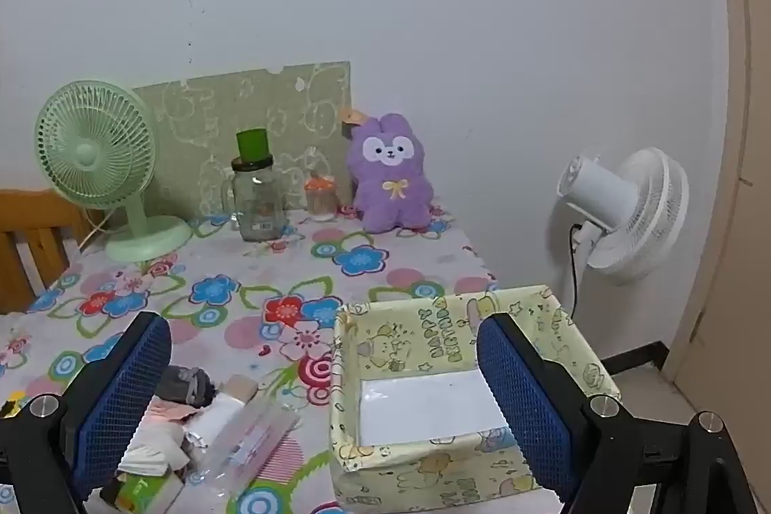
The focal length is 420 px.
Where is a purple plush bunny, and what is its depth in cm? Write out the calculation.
Pixel: (385, 161)
Edges: (355, 180), (422, 168)
Size in pixels = √((422 - 355)² + (180 - 168)²) = 68 px
Physical size ≈ 11.9 cm
Depth = focal length · physical size / size in pixels = 420 · 11.9 / 68 = 73.5 cm
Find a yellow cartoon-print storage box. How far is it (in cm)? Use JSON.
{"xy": [415, 337], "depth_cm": 35.6}
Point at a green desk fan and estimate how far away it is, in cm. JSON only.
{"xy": [95, 136], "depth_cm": 56.7}
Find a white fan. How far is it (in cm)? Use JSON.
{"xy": [633, 207], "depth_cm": 64.6}
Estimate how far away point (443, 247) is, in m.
0.638
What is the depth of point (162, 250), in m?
0.711
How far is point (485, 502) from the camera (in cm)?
24.4
